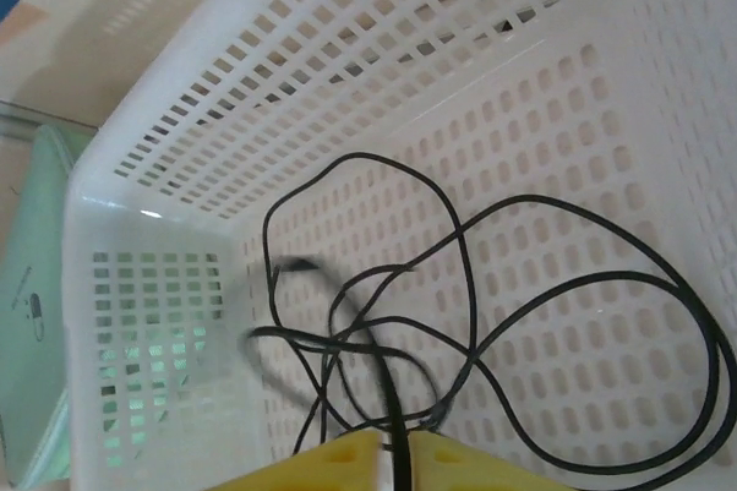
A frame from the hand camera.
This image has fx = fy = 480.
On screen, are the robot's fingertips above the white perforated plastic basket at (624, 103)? no
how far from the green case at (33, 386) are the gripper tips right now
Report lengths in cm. 41.4 cm
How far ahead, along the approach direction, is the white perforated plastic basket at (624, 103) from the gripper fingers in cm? 12.7 cm
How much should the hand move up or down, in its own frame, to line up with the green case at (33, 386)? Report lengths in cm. down: 17.7 cm
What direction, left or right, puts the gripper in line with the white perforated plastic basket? right
